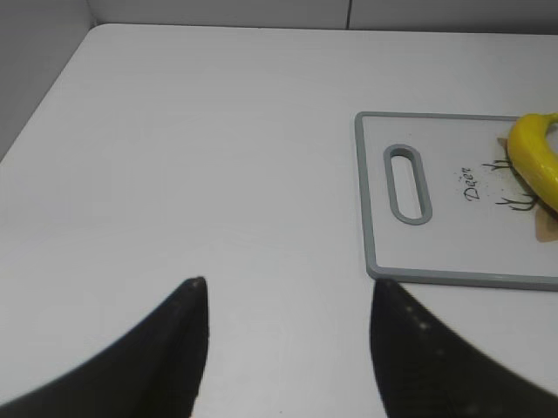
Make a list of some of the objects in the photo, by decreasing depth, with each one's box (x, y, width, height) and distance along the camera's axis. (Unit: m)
yellow banana: [507, 113, 51, 99]; 0.432 m
white cutting board: [356, 112, 202, 177]; 0.407 m

